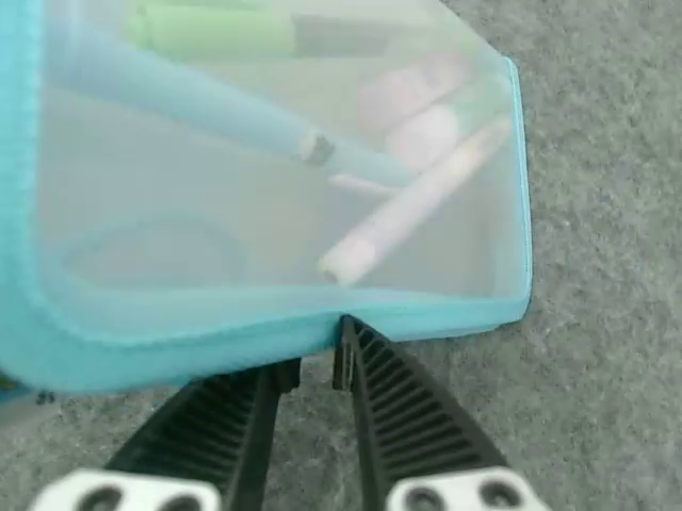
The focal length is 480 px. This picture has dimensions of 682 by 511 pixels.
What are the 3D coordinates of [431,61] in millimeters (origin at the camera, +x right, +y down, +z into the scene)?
(39, -94, 233)

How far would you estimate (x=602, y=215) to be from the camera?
0.237 meters

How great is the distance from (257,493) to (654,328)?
0.207 meters

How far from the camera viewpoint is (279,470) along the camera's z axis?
18.8 cm

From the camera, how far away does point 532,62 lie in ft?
0.838

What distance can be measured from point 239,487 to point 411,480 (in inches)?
1.14

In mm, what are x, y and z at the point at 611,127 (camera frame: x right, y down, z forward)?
(136, -67, 251)

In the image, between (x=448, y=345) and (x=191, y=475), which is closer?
(x=191, y=475)

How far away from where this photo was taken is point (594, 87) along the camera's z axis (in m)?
0.256

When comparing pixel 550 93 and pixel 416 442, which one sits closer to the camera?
pixel 416 442

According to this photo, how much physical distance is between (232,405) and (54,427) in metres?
0.127

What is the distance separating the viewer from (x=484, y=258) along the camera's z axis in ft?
0.690

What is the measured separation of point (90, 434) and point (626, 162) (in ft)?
0.899

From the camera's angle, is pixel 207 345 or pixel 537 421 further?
pixel 537 421

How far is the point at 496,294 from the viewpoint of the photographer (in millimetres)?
207

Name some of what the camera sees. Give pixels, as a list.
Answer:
- cream stick [416, 202]
- blue pen [181, 96]
- green marker [214, 32]

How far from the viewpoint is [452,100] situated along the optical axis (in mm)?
230

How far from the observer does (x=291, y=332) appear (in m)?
0.119
